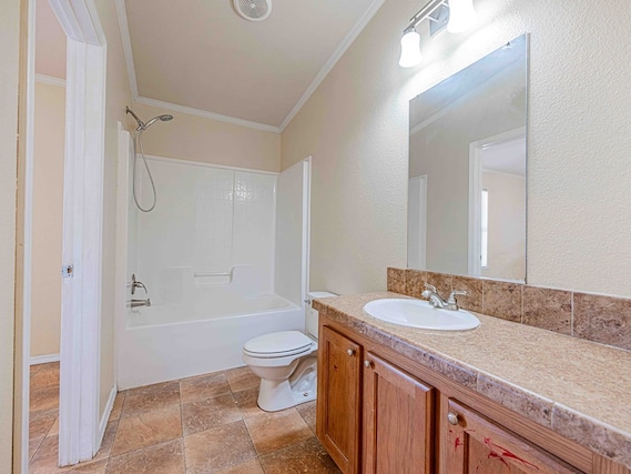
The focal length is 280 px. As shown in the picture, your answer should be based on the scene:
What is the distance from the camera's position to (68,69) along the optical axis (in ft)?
4.40

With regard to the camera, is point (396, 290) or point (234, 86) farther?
point (234, 86)

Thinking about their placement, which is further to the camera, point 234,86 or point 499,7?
point 234,86

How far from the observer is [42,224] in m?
2.42

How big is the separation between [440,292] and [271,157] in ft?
8.62

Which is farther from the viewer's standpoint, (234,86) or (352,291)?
(234,86)

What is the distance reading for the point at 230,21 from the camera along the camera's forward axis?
1946 millimetres

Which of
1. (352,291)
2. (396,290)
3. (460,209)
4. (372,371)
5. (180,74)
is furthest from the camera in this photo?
(180,74)

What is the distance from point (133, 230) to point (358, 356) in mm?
2467

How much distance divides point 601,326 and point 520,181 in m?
0.55

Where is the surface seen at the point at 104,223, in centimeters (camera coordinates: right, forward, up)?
(-114, 155, 7)

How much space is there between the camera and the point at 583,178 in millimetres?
904

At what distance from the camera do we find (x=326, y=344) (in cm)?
137

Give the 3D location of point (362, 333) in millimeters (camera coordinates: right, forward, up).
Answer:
(183, 1091, -374)

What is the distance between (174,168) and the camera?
296 centimetres

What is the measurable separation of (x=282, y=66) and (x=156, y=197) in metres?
1.76

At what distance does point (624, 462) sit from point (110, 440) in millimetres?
2097

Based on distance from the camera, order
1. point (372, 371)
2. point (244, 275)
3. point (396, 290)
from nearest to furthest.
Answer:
point (372, 371) < point (396, 290) < point (244, 275)

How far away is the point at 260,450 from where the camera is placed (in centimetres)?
151

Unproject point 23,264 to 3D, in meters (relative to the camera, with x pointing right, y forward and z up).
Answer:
(-0.71, 0.70, -0.07)

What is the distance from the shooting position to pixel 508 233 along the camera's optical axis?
113cm

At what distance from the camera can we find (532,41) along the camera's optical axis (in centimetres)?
104

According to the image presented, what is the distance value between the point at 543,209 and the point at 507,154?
273mm
